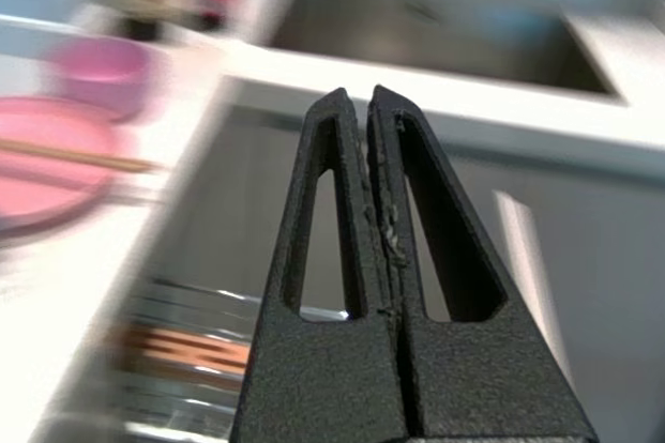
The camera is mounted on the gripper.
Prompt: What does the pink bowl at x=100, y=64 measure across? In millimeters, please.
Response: That'd be about 108 mm.

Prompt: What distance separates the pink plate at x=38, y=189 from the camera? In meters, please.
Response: It's about 0.596 m away.

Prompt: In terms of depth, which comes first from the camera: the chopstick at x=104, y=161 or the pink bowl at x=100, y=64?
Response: The chopstick, it seems.

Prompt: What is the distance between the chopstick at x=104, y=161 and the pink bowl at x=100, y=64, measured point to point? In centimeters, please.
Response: Looks like 16.3 cm.

